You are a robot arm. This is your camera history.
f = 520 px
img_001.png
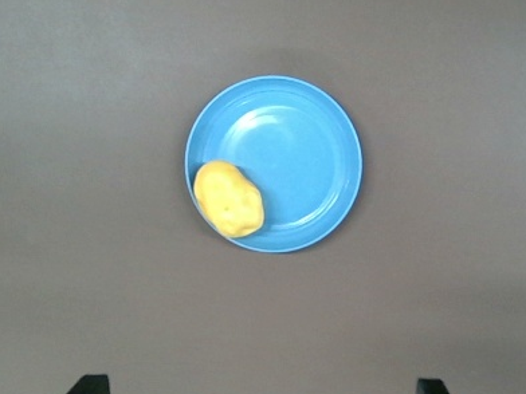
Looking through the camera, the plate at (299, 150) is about sixty centimetres away.
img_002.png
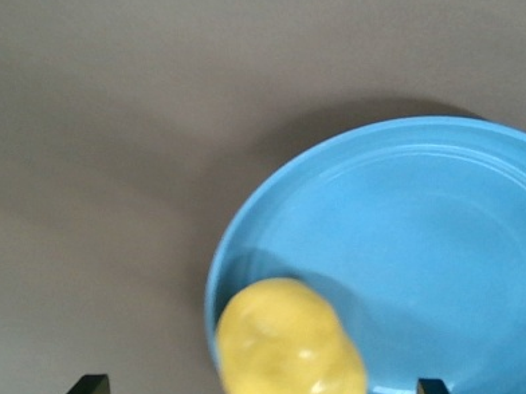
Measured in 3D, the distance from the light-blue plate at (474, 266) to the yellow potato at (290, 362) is ten centimetres.
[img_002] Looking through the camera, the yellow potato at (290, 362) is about twenty-two centimetres away.
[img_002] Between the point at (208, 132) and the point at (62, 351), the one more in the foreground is the point at (208, 132).
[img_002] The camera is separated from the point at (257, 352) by twenty-two centimetres.
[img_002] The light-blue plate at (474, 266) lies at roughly twenty-four centimetres from the camera.
